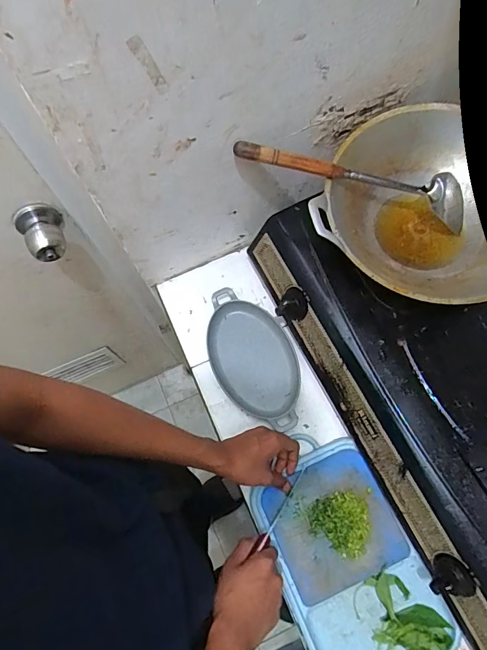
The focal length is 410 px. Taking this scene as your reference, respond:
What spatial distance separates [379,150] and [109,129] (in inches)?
15.07

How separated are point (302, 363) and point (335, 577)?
0.315 m

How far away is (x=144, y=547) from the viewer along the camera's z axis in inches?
14.62

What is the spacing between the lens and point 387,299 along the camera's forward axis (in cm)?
59.7

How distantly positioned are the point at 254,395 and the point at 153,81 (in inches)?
18.39

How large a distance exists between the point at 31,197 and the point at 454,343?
2.037 feet

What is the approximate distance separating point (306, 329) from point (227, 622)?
0.390 meters

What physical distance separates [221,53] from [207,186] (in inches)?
7.40

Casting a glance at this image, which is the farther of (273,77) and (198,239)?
(198,239)

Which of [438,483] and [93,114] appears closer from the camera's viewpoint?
[93,114]

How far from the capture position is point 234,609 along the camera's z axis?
1.529 ft

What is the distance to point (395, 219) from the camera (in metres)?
0.618

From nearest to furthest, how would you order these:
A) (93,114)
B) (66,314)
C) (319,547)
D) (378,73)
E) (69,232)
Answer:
1. (93,114)
2. (378,73)
3. (319,547)
4. (69,232)
5. (66,314)

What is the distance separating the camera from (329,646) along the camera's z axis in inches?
22.26

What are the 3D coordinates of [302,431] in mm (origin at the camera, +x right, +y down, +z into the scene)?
(95, 172, 663)

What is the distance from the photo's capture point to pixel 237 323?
2.345ft

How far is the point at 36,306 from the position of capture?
0.820 m

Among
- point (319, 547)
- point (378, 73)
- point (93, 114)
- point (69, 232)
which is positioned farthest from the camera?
point (69, 232)

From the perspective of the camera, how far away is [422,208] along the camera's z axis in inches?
24.58

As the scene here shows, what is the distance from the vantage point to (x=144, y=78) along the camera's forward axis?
400 millimetres

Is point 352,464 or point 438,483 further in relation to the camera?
point 352,464

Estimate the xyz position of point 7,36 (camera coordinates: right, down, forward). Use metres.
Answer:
(-0.184, -0.225, 0.320)

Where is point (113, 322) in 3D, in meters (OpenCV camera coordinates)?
(-0.312, -0.006, 0.984)
